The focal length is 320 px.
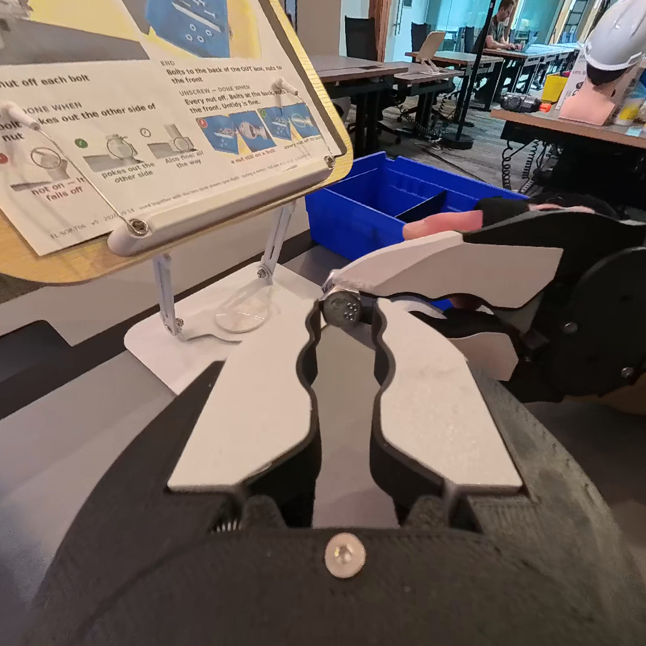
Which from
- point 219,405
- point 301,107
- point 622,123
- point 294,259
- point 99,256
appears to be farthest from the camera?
point 622,123

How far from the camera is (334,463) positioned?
0.283 metres

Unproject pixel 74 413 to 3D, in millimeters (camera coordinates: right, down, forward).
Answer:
(-229, 85, 320)

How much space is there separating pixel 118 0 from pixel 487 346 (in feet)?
1.156

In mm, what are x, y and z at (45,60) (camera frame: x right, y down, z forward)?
(-174, -165, 223)

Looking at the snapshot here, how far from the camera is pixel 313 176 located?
1.028ft

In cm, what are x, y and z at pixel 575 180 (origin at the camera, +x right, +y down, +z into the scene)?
(123.1, -69.4, 150.2)

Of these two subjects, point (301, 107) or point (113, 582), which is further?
point (301, 107)

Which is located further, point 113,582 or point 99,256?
point 99,256

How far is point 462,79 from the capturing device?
4.052 metres

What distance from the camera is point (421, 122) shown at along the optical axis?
357.8cm

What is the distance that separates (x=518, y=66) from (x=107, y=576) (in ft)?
20.790

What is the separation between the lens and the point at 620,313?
0.129 meters

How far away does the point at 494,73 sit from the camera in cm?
419.0

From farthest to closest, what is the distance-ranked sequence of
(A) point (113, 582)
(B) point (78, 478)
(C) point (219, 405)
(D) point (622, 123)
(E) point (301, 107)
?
(D) point (622, 123) > (E) point (301, 107) > (B) point (78, 478) > (C) point (219, 405) > (A) point (113, 582)

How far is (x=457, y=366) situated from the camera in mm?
88

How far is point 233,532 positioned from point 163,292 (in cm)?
30.3

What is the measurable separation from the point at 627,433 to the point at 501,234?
32.8 cm

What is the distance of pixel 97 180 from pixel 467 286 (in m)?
0.239

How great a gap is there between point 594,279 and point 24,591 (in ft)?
1.225

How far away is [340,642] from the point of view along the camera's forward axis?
1.57 inches

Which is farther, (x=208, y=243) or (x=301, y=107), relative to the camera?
(x=208, y=243)

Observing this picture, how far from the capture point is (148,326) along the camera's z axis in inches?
15.80
